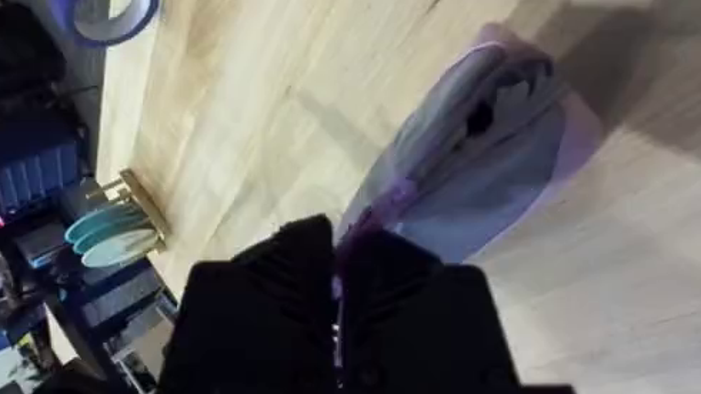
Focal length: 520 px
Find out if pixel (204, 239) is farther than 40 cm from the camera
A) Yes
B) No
A
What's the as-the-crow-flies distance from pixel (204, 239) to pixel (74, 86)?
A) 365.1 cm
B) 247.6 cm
A
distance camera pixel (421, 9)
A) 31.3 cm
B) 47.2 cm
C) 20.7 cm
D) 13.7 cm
A
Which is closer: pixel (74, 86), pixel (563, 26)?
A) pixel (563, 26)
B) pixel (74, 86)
A
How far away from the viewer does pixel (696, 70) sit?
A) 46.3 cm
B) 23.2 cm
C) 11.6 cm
B
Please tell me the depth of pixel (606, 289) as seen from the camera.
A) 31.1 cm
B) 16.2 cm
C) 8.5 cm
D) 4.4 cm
A
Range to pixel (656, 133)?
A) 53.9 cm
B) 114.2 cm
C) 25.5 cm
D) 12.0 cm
C
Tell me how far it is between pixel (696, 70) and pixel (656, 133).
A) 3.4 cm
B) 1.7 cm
A
